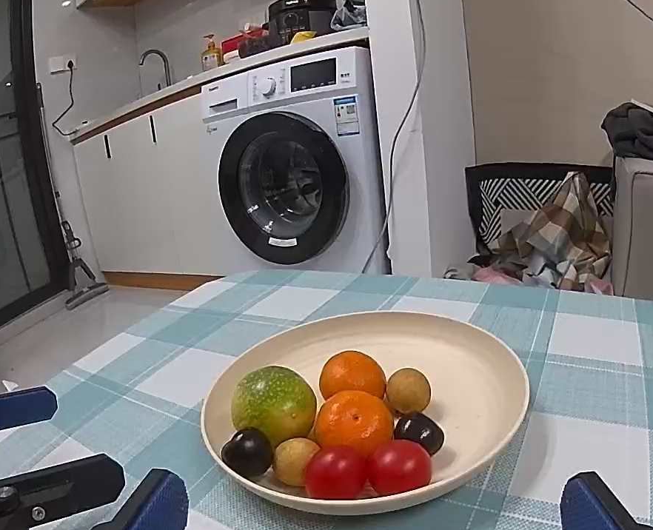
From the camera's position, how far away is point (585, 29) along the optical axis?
153.7 cm

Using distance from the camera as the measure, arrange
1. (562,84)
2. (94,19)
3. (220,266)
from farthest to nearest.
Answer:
(94,19) > (220,266) > (562,84)

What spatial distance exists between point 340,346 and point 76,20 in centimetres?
325.1

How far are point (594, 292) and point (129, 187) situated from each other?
222.2cm

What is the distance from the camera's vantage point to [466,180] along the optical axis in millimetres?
1817

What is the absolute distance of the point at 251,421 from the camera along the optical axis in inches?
9.22

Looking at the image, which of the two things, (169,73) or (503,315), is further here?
(169,73)

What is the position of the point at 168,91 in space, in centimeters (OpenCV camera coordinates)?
(-72.9, -81.9, 189.6)

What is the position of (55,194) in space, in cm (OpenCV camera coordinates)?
(-165.9, -50.4, 241.4)

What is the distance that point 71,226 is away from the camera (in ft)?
8.33

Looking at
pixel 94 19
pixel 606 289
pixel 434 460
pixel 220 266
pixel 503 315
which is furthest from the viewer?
pixel 94 19

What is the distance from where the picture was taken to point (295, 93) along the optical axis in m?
1.41

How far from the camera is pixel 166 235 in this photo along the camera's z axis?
7.325 ft

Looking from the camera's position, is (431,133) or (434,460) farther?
(431,133)

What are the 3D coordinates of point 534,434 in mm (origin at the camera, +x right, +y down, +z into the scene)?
(125, 99, 238)

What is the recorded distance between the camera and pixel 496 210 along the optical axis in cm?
190.1

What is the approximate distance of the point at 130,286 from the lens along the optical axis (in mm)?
2578

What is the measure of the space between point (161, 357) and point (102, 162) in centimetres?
238.8

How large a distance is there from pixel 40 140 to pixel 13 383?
1.47 m

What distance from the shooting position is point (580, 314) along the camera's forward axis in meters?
0.37

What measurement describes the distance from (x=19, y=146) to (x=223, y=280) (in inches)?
94.90

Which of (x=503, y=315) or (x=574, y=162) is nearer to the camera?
(x=503, y=315)

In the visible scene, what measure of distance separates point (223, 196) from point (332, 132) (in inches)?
19.96
